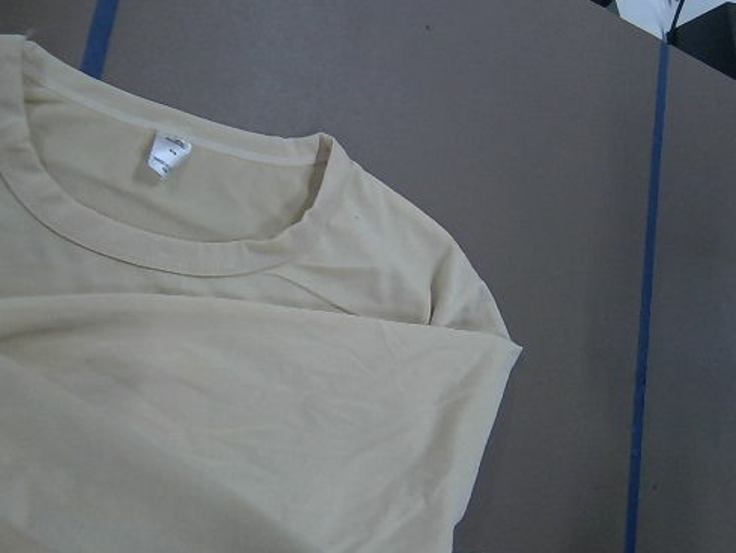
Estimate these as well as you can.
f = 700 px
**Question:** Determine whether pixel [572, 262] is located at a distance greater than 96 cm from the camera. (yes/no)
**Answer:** No

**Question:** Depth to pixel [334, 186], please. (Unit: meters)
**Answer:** Its depth is about 0.392 m.

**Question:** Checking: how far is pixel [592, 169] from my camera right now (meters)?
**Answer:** Approximately 0.506 m.

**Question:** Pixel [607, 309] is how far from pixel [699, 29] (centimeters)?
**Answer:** They're about 37.3 cm apart.

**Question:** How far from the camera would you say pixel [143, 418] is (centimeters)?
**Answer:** Pixel [143, 418] sits about 32.4 cm away.

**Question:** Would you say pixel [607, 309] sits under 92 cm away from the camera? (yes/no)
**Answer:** Yes

